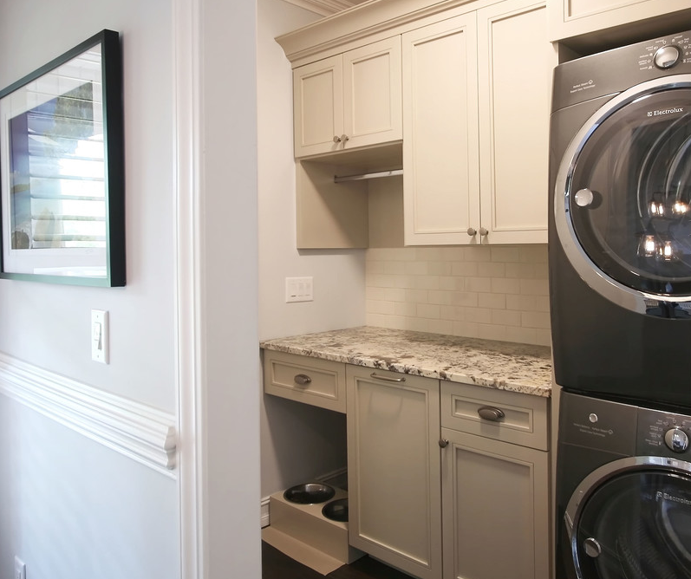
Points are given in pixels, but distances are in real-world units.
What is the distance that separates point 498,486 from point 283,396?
46.3 inches

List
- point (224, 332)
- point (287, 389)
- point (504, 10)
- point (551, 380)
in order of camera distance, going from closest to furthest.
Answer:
point (224, 332)
point (551, 380)
point (504, 10)
point (287, 389)

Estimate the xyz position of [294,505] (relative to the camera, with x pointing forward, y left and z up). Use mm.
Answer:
(2875, 244, -1033)

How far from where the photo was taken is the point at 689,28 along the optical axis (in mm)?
1726

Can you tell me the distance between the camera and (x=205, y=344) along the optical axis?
3.65 feet

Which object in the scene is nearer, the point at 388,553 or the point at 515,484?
the point at 515,484

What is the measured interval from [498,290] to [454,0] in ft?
4.05

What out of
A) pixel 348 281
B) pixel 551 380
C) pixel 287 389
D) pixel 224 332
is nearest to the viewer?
pixel 224 332

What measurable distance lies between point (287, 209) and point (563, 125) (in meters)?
1.68

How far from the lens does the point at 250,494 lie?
1.20 meters

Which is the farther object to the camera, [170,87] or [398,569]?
[398,569]

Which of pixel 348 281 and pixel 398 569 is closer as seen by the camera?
pixel 398 569

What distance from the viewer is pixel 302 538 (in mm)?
2825

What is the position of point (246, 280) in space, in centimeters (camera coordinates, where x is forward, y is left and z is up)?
(119, 19, 2)

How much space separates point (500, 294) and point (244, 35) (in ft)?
6.37

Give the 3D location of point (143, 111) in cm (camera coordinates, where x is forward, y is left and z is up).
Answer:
(125, 41, 36)

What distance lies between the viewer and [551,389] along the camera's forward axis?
1.89m

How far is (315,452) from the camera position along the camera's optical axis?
10.8 ft

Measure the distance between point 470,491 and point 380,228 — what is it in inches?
64.3

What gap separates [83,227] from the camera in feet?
4.72

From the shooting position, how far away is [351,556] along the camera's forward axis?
2.65 meters

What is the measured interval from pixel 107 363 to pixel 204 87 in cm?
68

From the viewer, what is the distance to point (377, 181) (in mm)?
3368
